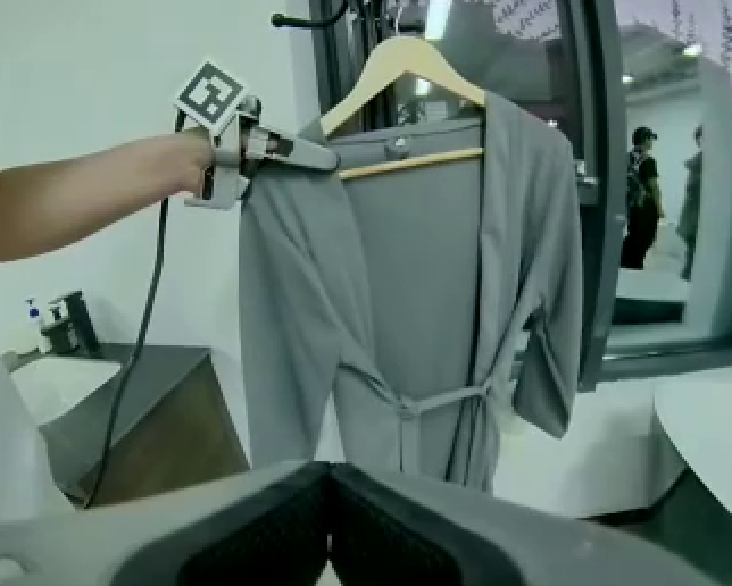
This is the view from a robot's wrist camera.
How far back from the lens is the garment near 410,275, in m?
0.441

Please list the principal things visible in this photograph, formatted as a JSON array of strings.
["grey robe", "wooden hanger", "arm", "gripper device", "square black-and-white marker", "black cable", "sink", "bottles", "counter", "people"]

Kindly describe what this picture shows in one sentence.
The picture shows an arm with a marker-bearing gripper device reaching towards a grey belted robe on a wooden hanger, with a sink and counter to the left and people visible in the background to the right.

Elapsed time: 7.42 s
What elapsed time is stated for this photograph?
The stated elapsed time is 7.42 s.

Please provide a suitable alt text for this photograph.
A grey robe with a tied belt hangs on a wooden hanger while a hand wearing a gripper device holds its shoulder.

